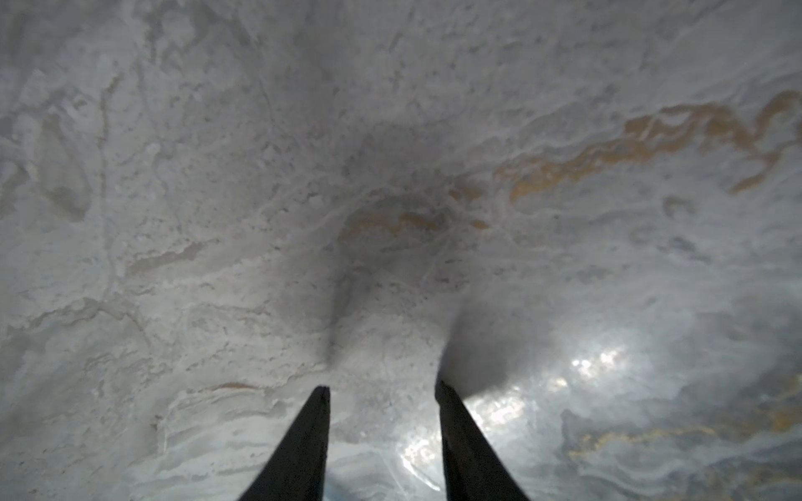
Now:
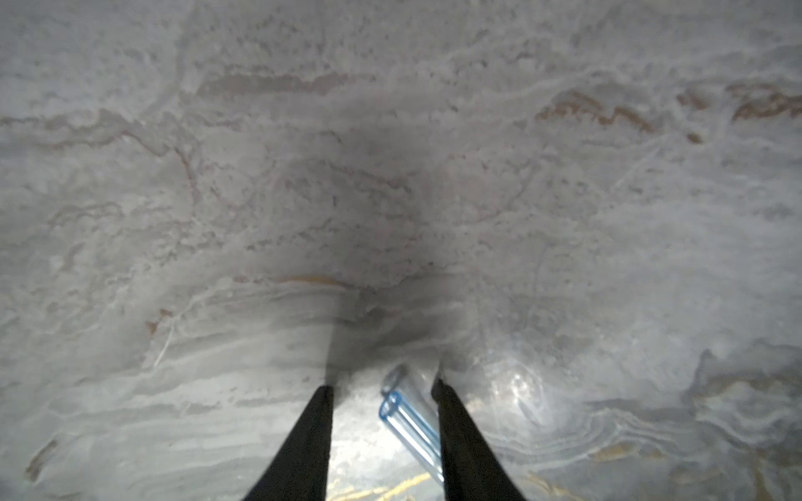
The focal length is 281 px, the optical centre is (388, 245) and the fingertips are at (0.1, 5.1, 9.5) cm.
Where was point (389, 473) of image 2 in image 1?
out of view
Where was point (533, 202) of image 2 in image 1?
[360, 306]
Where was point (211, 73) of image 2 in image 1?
[127, 261]
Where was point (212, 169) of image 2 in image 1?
[150, 322]
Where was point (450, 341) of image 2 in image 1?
[338, 421]
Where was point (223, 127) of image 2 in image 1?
[146, 294]
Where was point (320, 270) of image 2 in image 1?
[234, 379]
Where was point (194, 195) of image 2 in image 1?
[146, 340]
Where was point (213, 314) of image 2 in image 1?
[183, 415]
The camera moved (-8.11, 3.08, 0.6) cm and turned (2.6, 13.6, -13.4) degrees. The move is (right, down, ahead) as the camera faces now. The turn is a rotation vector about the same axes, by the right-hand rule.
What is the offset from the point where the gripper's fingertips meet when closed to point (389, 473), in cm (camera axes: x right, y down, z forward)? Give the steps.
Same point in image 1: out of view, so can't triangulate
Estimated depth ≈ 10.2 cm
Right of the camera ≈ 0.0 cm
Down from the camera ≈ 7.8 cm
Offset = (right, down, depth) − fingertips = (0.0, 7.8, 10.2) − (0.1, 5.1, 9.5) = (-0.1, 2.7, 0.7) cm
Between the fingers? no
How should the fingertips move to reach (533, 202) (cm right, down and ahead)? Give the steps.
Same point in image 1: (360, 306)
Lens distortion: small
Without the rotation = (360, 306) rotated by (-2.6, -13.6, 13.4) degrees = (273, 307)
Parallax in x = 273 − 533 = -260 px
Pixels from centre = 273 − 388 = -115 px
Depth = (focal length × move right − pixels from centre × move ahead) ÷ parallax = (281 × (-8.11) − (-115) × 0.6) ÷ (-260) = (-2278.91 − (-69)) ÷ (-260) = -2209.91 ÷ (-260) = 8.5 cm
Right of the camera = (x − centre x) × depth ÷ focal length = (533 − 388) × 8.5 ÷ 281 = 4.4 cm
Down from the camera = (y − centre y) × depth ÷ focal length = (202 − 245) × 8.5 ÷ 281 = -1.3 cm
Offset = (right, down, depth) − fingertips = (4.4, -1.3, 8.5) − (0.1, 5.1, 9.5) = (4.3, -6.4, -1.0) cm
Between the fingers? no
